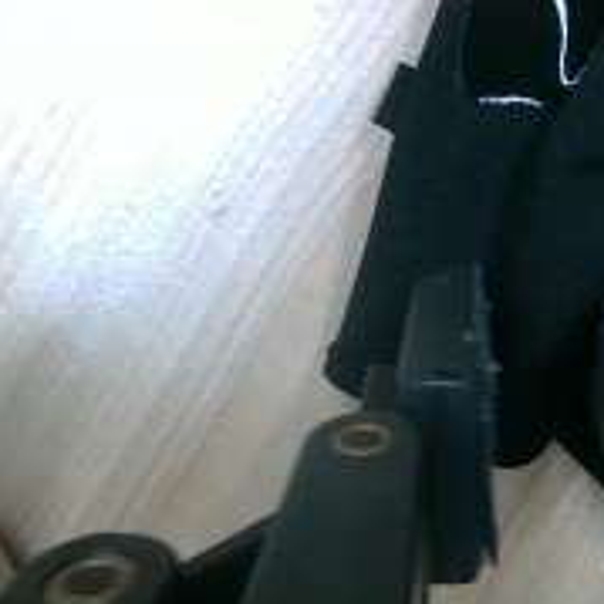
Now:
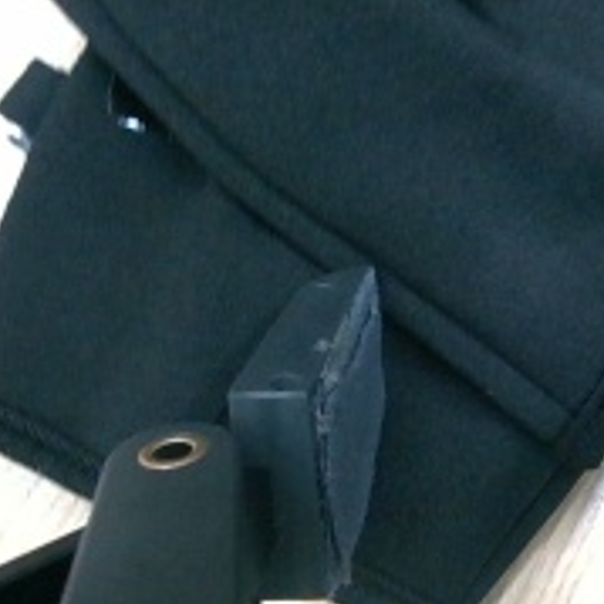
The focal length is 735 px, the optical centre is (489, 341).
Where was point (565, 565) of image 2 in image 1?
out of view
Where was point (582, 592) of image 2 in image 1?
out of view
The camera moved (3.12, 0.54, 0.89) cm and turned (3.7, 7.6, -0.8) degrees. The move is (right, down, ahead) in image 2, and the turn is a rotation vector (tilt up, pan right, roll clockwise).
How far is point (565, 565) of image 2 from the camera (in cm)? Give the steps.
Match in image 1: out of view, so can't triangulate
Depth by eye: about 12.1 cm
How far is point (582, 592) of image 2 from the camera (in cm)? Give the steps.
Match in image 1: out of view, so can't triangulate
Depth by eye: about 12.1 cm
